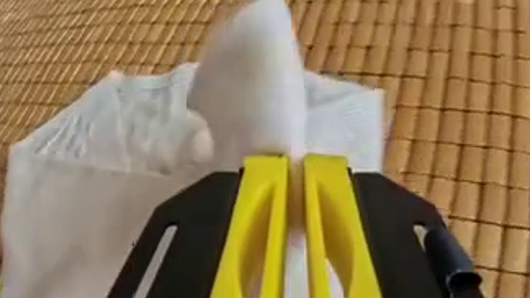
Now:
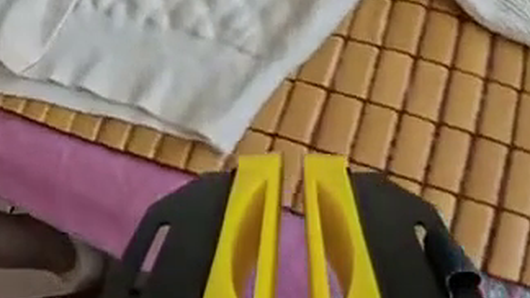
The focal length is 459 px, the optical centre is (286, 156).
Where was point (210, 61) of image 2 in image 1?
out of view
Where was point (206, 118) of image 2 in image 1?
out of view
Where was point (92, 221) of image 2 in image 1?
out of view
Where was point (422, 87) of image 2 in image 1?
out of view
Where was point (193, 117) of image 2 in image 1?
out of view
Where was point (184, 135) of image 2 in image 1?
out of view
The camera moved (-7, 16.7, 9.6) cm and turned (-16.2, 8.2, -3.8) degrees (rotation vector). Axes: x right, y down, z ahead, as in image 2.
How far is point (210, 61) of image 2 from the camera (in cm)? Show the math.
Match in image 1: out of view, so can't triangulate
Depth ~ 32.8 cm
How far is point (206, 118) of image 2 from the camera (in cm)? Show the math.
Match in image 1: out of view, so can't triangulate
Depth ~ 31.4 cm
